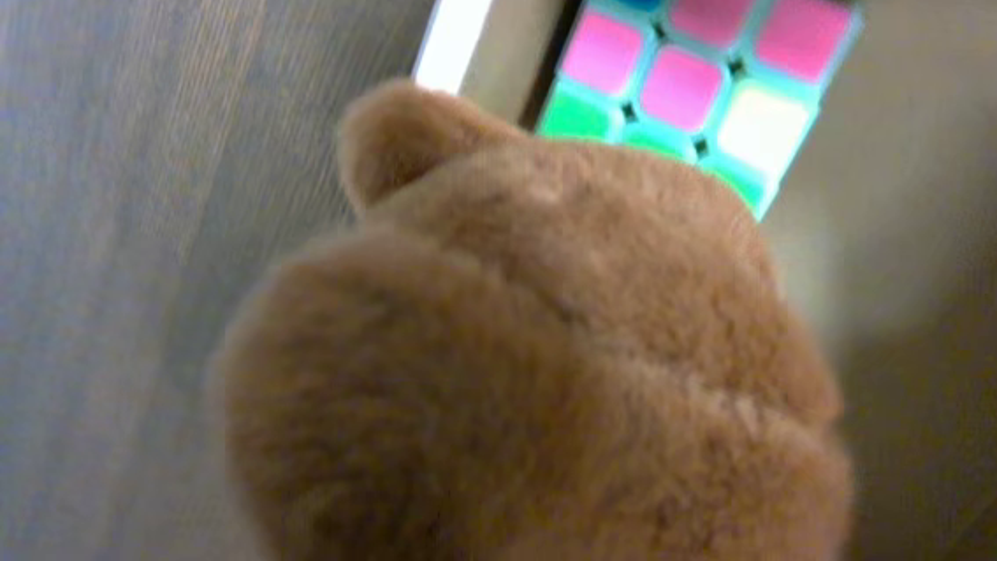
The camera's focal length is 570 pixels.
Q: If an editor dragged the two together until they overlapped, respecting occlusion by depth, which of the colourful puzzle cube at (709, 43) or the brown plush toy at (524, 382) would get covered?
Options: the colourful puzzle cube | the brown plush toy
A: the colourful puzzle cube
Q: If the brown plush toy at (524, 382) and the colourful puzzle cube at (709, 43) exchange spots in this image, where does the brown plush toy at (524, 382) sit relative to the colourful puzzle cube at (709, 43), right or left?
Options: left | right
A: right
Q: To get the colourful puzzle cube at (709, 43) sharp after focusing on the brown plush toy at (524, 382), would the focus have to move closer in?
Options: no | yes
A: no
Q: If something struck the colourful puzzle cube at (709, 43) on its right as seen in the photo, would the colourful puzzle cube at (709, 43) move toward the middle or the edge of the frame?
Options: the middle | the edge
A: the middle
